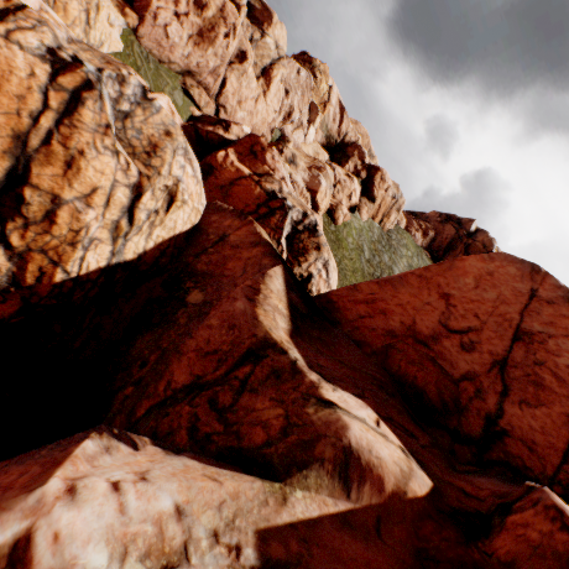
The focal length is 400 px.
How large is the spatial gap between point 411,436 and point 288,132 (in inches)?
1389

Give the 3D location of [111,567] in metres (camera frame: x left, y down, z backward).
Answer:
(2.31, 3.84, -5.49)

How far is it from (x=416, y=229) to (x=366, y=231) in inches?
745

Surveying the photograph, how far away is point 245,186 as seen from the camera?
22944 millimetres

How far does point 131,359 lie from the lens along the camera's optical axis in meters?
14.6

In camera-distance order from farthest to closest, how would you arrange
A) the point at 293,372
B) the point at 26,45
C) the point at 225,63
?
the point at 225,63
the point at 26,45
the point at 293,372

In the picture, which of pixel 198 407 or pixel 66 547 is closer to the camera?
pixel 66 547

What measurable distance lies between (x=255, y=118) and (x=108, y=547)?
31.2 metres

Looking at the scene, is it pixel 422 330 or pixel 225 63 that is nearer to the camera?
pixel 422 330

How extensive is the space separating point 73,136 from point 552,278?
22157 millimetres

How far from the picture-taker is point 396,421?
12025 millimetres

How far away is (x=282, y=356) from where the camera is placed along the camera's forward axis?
1210 cm

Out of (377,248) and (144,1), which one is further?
(377,248)

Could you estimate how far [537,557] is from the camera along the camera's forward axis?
7624 mm

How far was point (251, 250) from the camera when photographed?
18273mm

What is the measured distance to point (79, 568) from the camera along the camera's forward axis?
208 inches

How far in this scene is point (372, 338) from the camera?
20041 millimetres

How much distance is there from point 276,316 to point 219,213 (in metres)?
8.56

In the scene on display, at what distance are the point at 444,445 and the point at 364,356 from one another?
17.3ft

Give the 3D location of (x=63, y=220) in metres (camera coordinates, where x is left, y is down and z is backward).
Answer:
(6.85, -1.97, -13.13)

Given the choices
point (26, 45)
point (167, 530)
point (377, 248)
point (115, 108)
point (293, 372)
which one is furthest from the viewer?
point (377, 248)

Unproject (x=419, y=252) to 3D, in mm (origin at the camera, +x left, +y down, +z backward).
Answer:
(-21978, -5015, -62145)

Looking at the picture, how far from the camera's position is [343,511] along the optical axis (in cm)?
841
